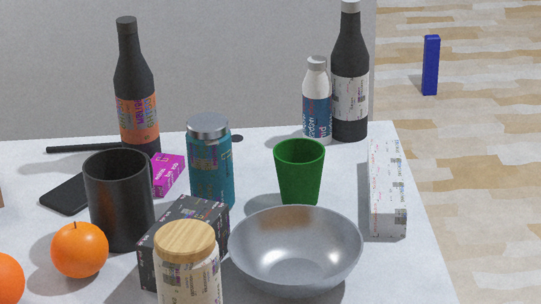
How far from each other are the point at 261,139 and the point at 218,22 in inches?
12.23

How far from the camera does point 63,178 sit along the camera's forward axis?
1.342 metres

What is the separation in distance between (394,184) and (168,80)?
0.613 meters

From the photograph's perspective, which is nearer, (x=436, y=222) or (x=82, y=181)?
(x=82, y=181)

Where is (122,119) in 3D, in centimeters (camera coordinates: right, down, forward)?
(-22.3, -4.9, 132.9)

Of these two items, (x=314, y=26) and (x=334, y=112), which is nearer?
(x=334, y=112)

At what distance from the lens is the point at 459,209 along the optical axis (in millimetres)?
2293

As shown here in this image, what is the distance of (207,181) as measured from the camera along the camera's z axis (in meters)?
1.209

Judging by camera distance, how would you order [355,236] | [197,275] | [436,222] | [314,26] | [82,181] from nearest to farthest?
1. [197,275]
2. [355,236]
3. [82,181]
4. [314,26]
5. [436,222]

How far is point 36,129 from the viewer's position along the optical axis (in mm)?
1720

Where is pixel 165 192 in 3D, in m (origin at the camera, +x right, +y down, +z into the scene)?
(-0.154, 0.060, 1.288)

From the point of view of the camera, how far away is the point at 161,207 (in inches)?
49.74

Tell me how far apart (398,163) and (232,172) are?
0.242 metres

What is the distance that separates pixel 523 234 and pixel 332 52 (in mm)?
1053

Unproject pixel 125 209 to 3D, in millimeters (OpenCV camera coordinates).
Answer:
(-187, 75, 1140)

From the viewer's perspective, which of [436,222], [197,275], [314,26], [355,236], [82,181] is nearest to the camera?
[197,275]

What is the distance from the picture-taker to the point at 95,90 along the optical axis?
1684 millimetres

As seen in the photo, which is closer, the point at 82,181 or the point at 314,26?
the point at 82,181

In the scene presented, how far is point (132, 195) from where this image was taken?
113.5 cm

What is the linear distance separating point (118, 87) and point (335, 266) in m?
0.431

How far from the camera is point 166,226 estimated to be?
0.976 meters

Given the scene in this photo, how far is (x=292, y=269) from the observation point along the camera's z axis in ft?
3.688

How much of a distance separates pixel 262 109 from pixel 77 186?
1.699 feet
